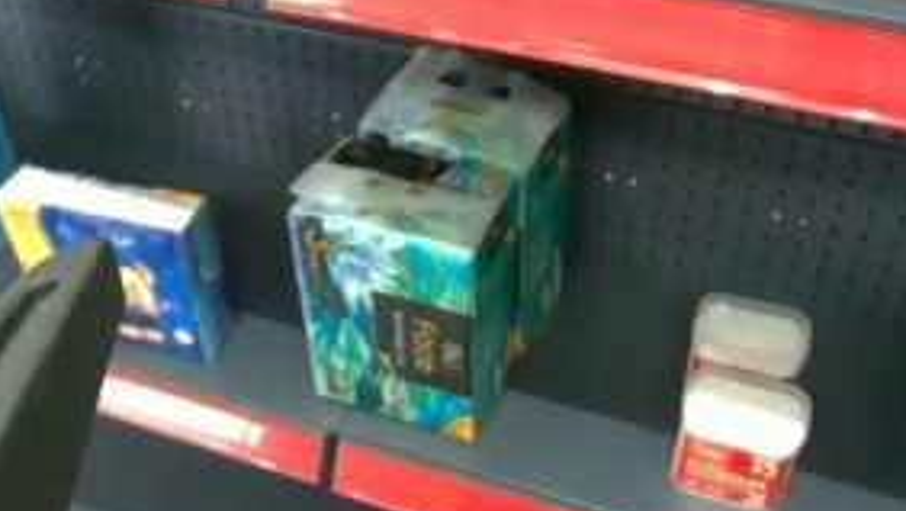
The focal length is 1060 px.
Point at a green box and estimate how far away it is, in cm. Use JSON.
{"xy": [403, 220], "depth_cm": 66.7}
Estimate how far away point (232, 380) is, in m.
0.800
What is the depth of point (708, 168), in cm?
81.8
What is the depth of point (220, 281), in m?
0.802
